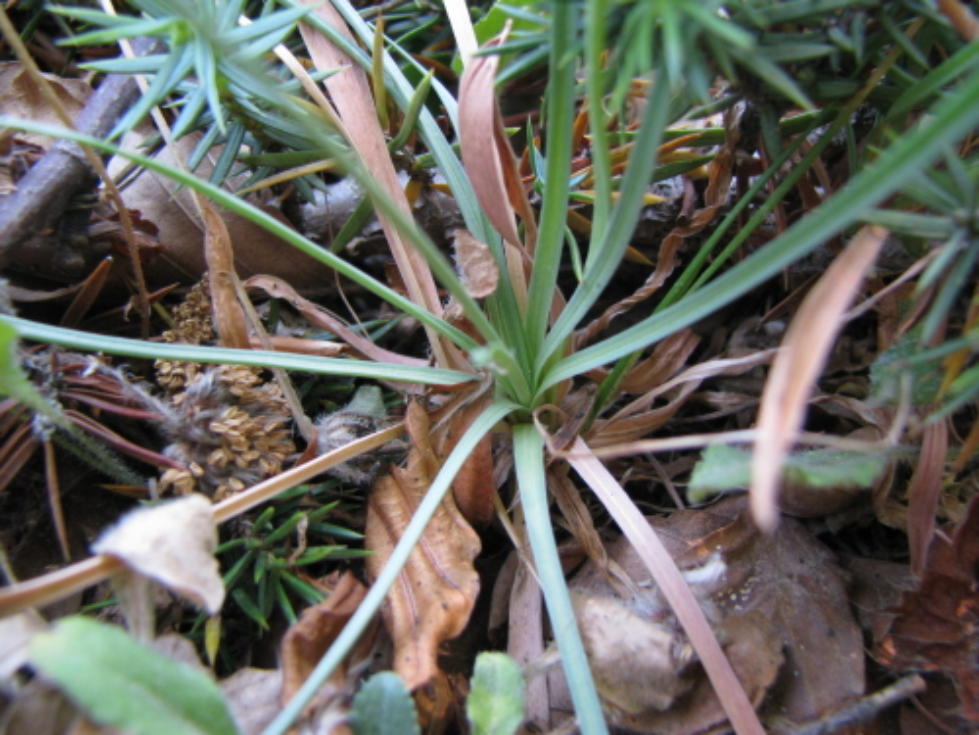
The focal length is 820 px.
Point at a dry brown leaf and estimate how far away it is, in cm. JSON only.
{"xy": [805, 367], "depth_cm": 9.9}
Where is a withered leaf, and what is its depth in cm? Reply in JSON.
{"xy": [750, 610], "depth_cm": 14.3}
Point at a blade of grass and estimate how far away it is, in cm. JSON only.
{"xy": [617, 224], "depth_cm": 12.6}
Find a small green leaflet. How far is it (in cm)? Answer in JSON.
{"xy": [793, 471], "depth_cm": 11.4}
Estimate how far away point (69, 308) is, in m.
0.162
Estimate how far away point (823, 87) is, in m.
0.130
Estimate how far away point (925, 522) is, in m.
0.135
